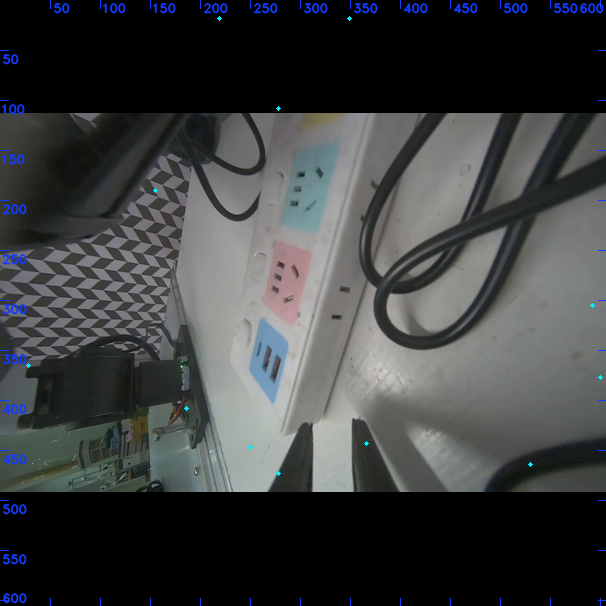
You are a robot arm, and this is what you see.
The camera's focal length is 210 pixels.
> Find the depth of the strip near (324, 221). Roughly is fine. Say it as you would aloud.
Nine centimetres
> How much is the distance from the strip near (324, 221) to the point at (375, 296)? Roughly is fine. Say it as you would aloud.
Four centimetres
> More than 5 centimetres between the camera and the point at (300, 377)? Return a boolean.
True
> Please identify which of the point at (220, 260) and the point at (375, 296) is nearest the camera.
The point at (375, 296)
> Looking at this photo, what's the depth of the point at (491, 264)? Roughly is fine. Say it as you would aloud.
Seven centimetres
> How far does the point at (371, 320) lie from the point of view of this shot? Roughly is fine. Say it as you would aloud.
Eleven centimetres
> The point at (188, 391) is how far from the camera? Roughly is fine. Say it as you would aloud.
Thirty centimetres
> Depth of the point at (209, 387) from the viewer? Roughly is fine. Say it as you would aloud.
Twenty-six centimetres
